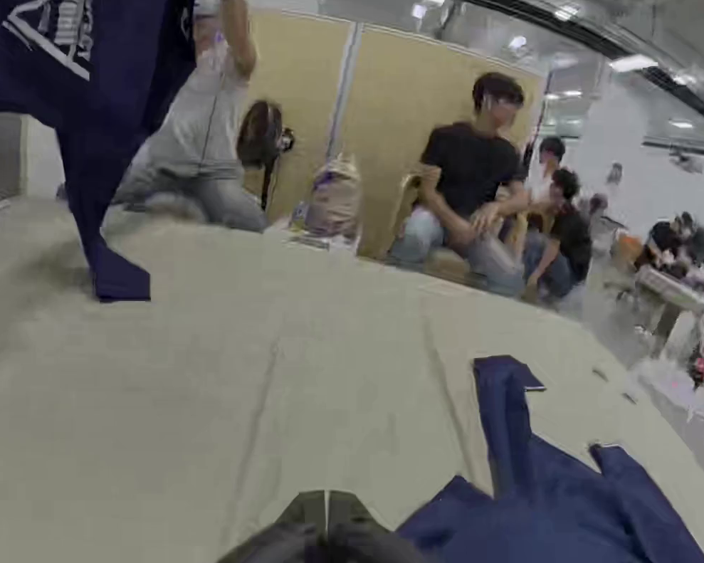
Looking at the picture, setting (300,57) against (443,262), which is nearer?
(443,262)

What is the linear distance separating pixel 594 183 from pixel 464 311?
7760 millimetres

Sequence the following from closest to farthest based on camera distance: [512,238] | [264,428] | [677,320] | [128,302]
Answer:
[264,428], [128,302], [512,238], [677,320]

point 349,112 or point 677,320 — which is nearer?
point 349,112

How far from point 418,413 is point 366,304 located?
37.0cm

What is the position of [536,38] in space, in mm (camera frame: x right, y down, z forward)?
(3448, -4567, 6237)

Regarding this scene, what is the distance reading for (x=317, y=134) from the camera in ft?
6.715

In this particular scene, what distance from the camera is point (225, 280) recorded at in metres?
0.840

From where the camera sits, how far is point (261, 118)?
1800mm

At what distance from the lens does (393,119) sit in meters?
2.025

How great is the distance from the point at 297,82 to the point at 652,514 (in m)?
2.181

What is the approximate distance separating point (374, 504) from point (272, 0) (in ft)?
14.340

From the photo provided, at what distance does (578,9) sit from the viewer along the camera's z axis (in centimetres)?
542.8

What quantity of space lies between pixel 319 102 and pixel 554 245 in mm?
1995

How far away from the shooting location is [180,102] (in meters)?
1.334

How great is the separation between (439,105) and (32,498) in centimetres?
218.8

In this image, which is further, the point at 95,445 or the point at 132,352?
the point at 132,352

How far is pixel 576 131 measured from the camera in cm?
682.3

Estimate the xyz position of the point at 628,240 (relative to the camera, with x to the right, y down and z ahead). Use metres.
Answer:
(5.642, -0.942, 7.044)

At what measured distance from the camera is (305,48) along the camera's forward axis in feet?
6.204

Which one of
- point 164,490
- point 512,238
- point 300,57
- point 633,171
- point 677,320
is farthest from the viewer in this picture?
point 633,171

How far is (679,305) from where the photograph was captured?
3.086 meters

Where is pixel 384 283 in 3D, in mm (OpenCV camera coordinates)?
(86, 5, 1054)
